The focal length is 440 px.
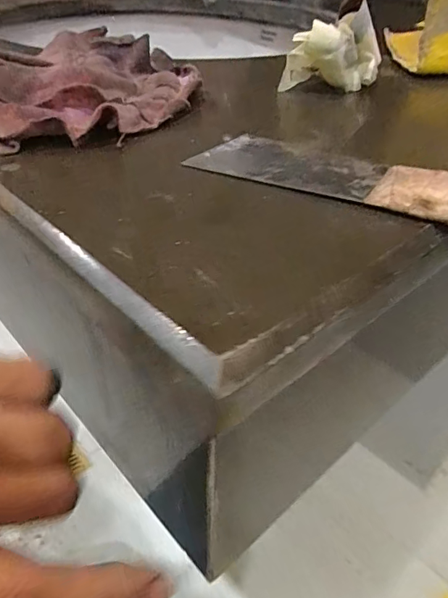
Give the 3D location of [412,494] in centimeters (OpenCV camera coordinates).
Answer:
(38.6, 40.4, 92.4)

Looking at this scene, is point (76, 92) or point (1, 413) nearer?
point (1, 413)

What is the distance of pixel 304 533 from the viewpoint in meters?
0.826

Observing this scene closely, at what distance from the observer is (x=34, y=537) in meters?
0.812

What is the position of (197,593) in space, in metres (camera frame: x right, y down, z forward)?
(-0.048, 0.523, 0.762)

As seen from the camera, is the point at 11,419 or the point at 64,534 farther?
the point at 64,534

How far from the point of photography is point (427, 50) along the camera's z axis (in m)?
0.263

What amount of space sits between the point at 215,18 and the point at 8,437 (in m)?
0.646

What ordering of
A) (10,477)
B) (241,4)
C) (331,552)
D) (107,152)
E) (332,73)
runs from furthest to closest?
(331,552), (241,4), (332,73), (107,152), (10,477)

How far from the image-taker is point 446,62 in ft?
0.874

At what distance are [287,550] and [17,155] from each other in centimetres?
84.6

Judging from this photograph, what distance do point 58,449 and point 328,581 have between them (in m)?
0.801

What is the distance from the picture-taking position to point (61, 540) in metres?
0.819

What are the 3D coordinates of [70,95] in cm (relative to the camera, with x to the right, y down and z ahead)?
(-6.6, -8.6, 19.1)

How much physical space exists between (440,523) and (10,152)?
101.3cm

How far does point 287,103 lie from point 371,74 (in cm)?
4.5

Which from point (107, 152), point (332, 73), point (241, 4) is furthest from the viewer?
point (241, 4)

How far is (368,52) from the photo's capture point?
0.246 metres

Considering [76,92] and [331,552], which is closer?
[76,92]

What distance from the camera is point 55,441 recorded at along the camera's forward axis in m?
0.150

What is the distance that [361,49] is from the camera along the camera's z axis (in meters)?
0.246

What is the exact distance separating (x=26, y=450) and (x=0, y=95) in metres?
0.148

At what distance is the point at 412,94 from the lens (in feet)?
0.929
